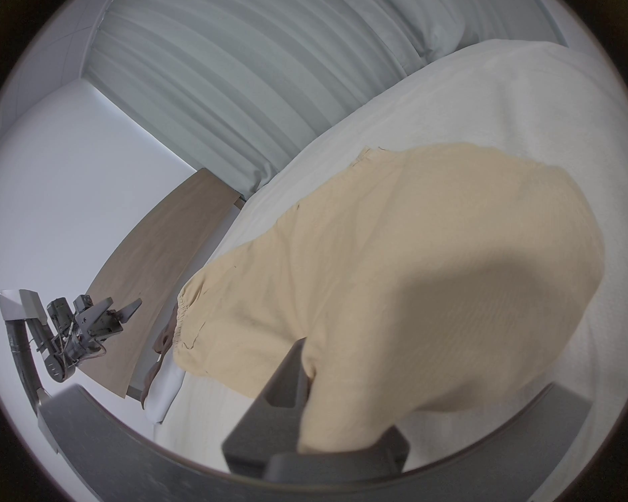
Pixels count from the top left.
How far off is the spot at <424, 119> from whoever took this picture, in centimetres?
18.0 centimetres
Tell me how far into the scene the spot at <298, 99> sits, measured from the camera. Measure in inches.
30.6 inches
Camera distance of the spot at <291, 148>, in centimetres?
101.9 centimetres
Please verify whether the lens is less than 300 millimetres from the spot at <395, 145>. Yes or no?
Yes
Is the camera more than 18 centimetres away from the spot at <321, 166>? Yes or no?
Yes
